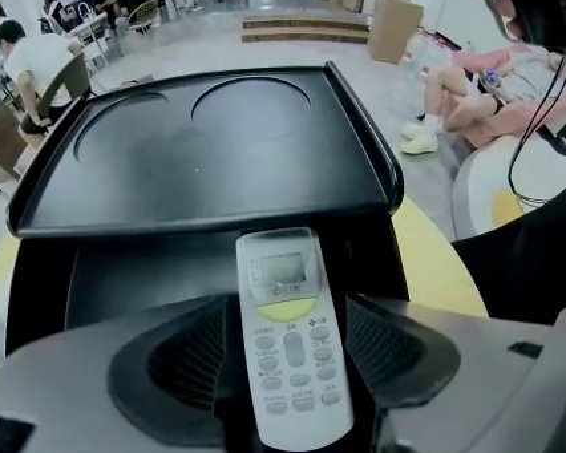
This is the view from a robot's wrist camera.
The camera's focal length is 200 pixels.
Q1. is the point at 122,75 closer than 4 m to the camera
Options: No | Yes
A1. Yes

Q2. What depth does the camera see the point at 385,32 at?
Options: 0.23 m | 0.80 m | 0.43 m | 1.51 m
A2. 1.51 m

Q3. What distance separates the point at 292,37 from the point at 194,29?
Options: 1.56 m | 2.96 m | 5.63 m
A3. 1.56 m

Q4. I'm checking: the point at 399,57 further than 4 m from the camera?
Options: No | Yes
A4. No

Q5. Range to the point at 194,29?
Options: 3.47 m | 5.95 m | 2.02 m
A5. 2.02 m

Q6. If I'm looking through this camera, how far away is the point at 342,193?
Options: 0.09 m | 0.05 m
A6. 0.09 m

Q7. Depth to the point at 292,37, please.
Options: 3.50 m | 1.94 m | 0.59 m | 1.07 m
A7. 1.94 m

